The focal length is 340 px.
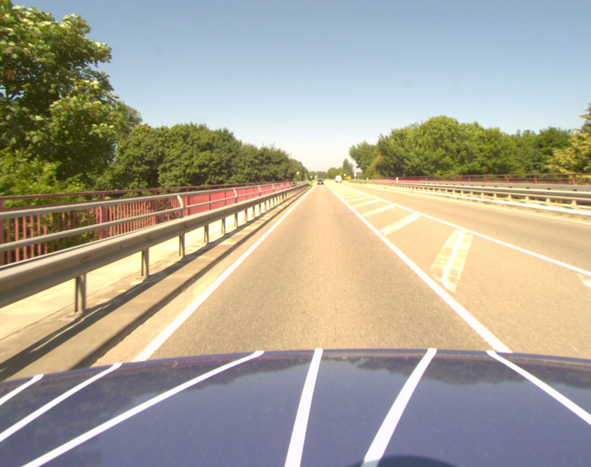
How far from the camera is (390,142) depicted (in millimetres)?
53265

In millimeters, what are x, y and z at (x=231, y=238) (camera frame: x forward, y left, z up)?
(9412, 1698, -101)

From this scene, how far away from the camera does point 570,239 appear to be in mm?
7737

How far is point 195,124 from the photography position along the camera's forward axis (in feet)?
164

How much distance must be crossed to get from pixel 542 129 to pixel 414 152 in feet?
118

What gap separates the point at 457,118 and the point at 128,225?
206 ft

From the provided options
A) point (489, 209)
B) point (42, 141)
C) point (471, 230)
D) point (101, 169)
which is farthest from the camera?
point (489, 209)

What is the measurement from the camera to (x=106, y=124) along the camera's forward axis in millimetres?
8340

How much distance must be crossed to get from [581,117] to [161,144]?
45111mm

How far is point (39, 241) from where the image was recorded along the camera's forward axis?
6165 mm

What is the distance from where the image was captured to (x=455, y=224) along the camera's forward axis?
10655 millimetres

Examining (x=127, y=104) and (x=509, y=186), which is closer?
(x=509, y=186)

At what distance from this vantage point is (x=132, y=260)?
481 centimetres

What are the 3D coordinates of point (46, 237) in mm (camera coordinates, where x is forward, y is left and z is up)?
(6272, 4312, -20)

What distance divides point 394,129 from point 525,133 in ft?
118

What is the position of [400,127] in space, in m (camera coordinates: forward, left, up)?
(52.42, -17.53, 17.36)

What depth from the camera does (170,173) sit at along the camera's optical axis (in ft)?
149

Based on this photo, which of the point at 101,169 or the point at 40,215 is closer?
the point at 40,215

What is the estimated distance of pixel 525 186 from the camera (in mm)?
13457

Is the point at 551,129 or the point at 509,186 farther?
the point at 551,129

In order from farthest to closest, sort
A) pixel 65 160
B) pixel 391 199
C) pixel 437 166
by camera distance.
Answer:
pixel 437 166, pixel 391 199, pixel 65 160

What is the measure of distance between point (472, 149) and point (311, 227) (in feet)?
179

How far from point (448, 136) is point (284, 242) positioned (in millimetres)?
65487
